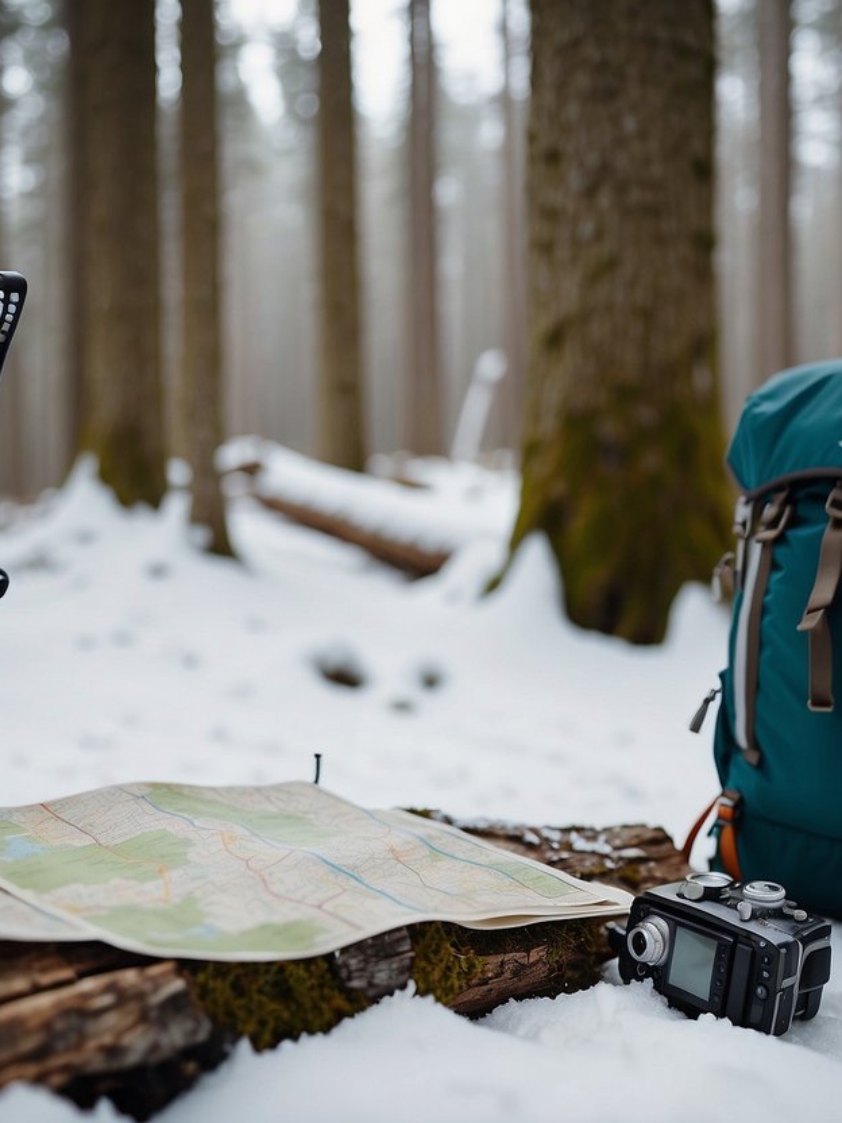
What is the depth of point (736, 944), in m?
1.818
